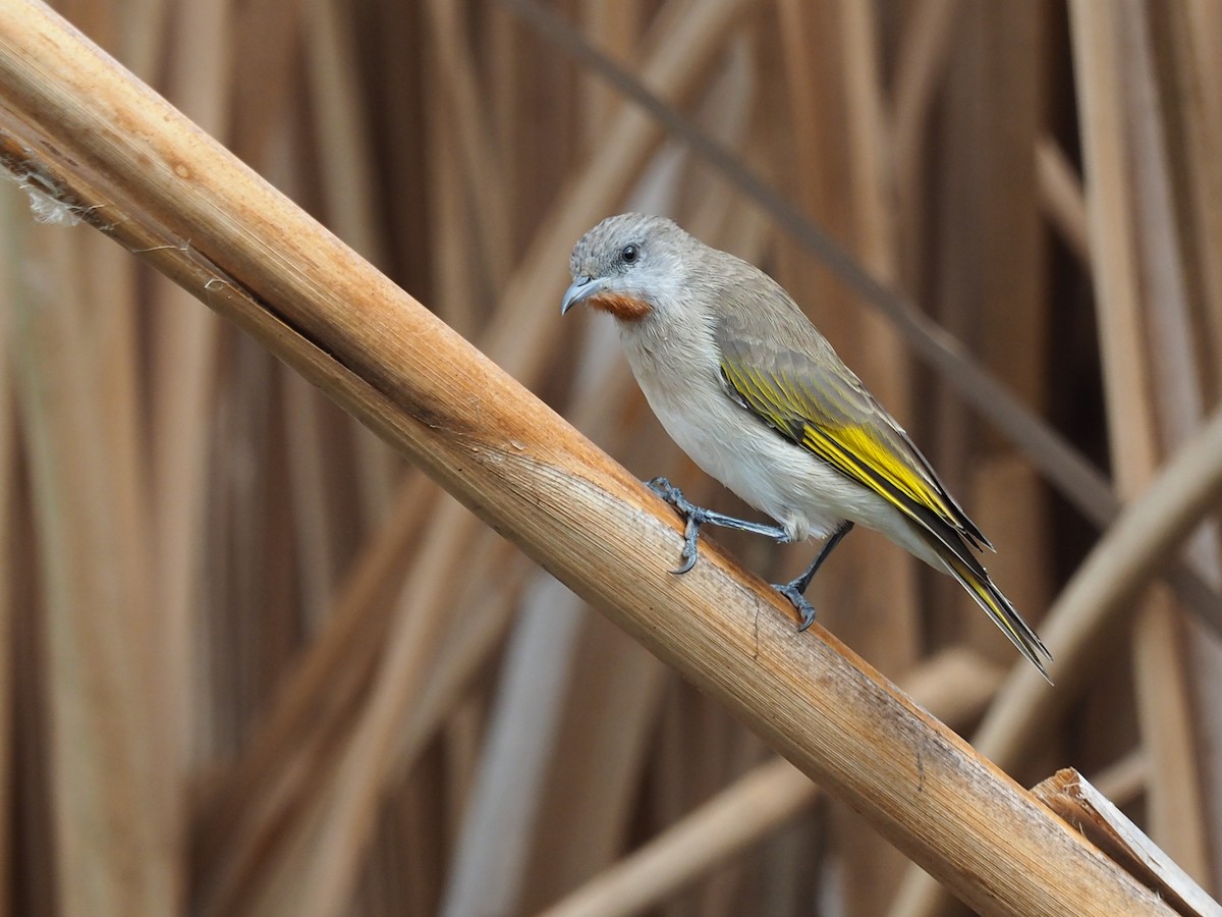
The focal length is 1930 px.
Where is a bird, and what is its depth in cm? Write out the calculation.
Pixel: (770, 411)
Endpoints: (587, 234), (1049, 679)
Size in pixels = sqrt((1049 - 587)^2 + (679 - 234)^2) = 641 px
Physical size: about 11.3 cm
Distance = focal length * physical size / size in pixels = 1930 * 11.3 / 641 = 34.0 cm
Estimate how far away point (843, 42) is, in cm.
38.0
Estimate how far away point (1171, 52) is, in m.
0.35
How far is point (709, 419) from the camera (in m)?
0.34
